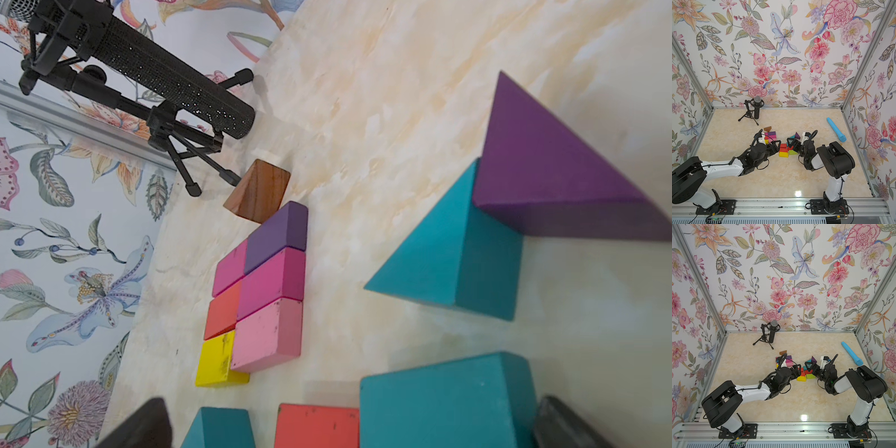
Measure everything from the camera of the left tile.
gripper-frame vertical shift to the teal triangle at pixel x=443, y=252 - up by 2.8 centimeters
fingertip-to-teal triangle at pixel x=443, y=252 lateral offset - right by 2.6 centimeters
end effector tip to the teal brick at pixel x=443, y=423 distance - 3.1 centimeters
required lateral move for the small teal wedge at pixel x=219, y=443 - left
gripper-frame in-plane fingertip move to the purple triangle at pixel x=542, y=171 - right by 4.7 centimeters, up by 5.4 centimeters
